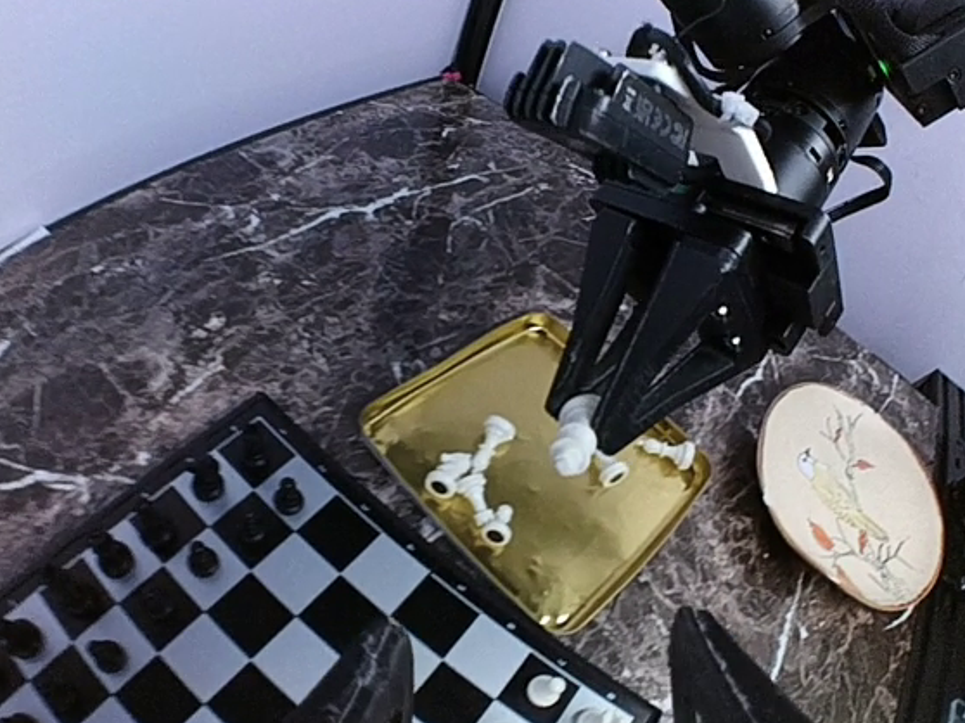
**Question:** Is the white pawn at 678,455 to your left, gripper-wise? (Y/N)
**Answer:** N

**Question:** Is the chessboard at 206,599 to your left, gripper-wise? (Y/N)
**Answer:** Y

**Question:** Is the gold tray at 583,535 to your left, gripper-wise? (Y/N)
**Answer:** N

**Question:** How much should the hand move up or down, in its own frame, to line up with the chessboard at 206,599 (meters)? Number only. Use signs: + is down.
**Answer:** 0.122

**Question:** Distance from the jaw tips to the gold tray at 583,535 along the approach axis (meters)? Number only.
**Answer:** 0.195

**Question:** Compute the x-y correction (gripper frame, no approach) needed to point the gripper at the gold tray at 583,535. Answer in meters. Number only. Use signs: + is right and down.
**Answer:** (0.029, 0.160)

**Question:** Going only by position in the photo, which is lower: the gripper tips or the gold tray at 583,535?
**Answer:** the gripper tips

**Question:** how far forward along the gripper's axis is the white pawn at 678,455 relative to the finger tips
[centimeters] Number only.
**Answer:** 25.5

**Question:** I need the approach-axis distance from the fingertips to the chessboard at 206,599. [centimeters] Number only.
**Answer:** 9.6

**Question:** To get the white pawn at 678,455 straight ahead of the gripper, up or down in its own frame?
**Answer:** down

